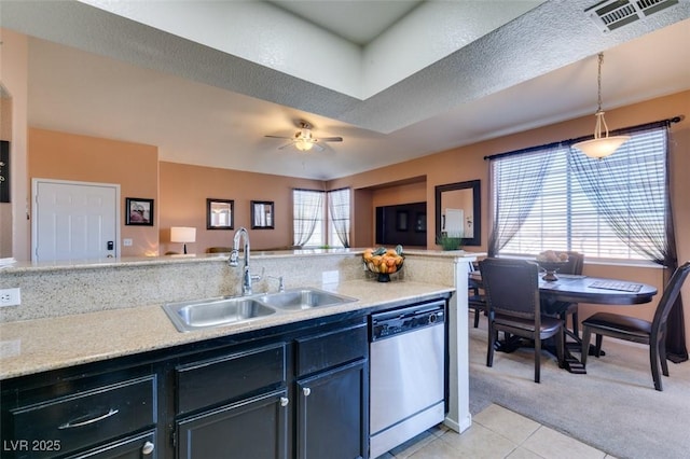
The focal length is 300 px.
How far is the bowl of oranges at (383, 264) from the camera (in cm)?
232.6
